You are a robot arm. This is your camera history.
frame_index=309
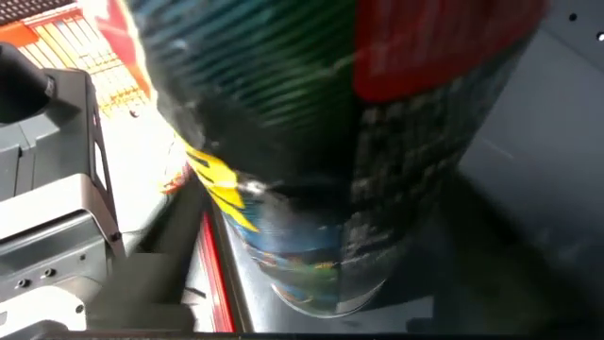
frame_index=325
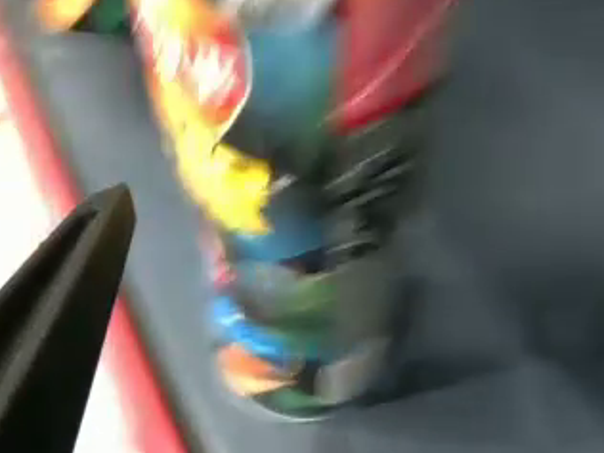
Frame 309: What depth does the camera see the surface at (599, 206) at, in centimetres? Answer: about 19 cm
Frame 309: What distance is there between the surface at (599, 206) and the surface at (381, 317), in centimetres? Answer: about 15 cm
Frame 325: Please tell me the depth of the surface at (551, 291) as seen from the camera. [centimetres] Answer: about 28 cm
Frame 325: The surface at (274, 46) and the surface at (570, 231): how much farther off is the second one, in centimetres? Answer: about 18 cm
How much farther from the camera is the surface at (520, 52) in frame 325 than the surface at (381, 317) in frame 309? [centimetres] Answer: 23 cm
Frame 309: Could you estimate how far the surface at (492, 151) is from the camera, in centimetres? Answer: about 21 cm
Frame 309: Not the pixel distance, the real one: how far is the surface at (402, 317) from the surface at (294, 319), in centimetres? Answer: about 6 cm
